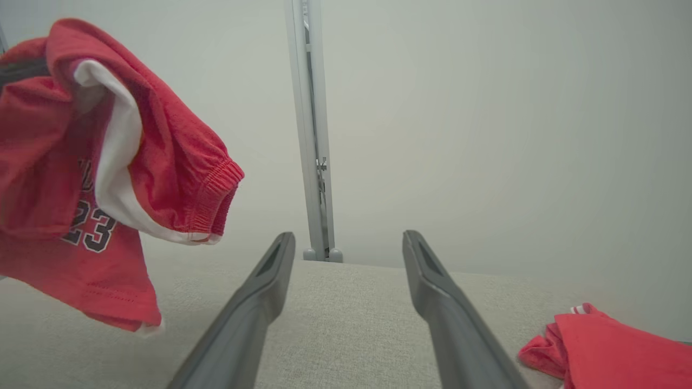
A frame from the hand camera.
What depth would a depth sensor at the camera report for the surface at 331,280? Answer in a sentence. Along the camera's viewing axis, the surface at 331,280 is 393 millimetres out.
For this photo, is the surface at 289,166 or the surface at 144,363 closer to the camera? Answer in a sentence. Comparing the surface at 289,166 and the surface at 144,363, the smaller distance from the camera belongs to the surface at 144,363.
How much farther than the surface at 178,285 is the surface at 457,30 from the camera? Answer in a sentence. The range offset of the surface at 457,30 beyond the surface at 178,285 is 152 millimetres.
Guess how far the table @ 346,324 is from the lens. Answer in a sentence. The scene depth at the table @ 346,324 is 295 millimetres.
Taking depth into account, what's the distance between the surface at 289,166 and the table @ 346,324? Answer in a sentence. The vector from the surface at 289,166 to the table @ 346,324 has a length of 490 millimetres.
